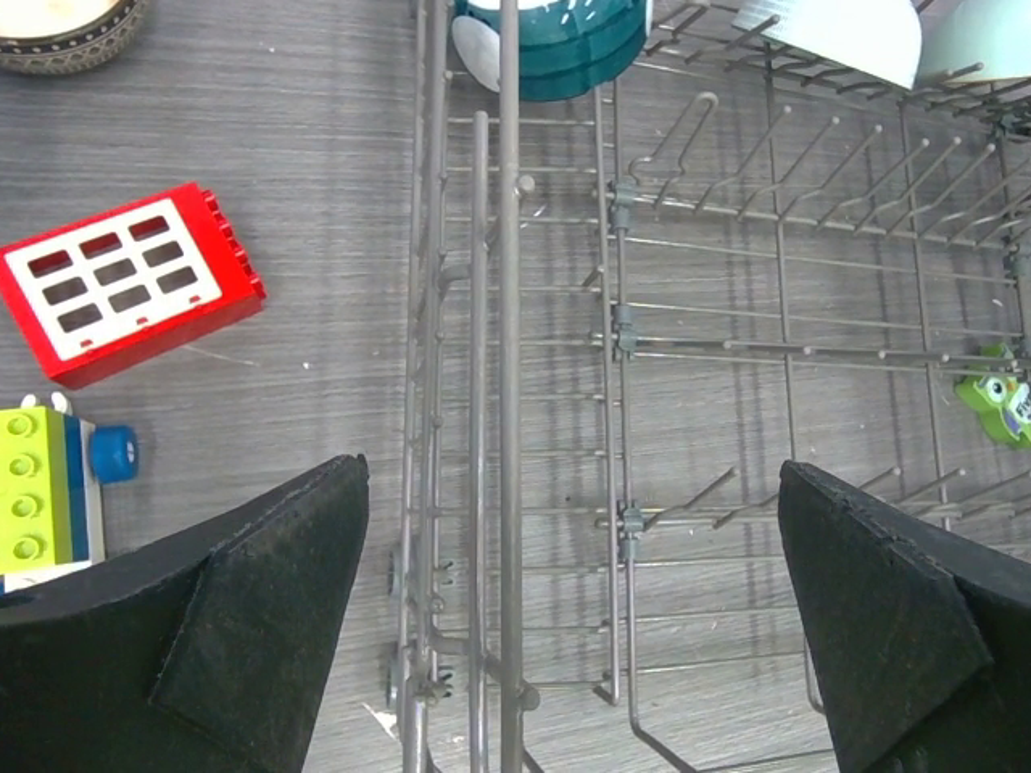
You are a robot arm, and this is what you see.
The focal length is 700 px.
<question>What's the actual width across the red block near 134,281? (in centimeters)</question>
<answer>6.9</answer>
<question>what is distance of the dish rack near 737,245 to the camera
(in centimeters)</question>
<answer>46.8</answer>
<question>Distance from camera: which is greater, the red block near 134,281 or the green toy near 993,393?</question>
<answer>green toy</answer>
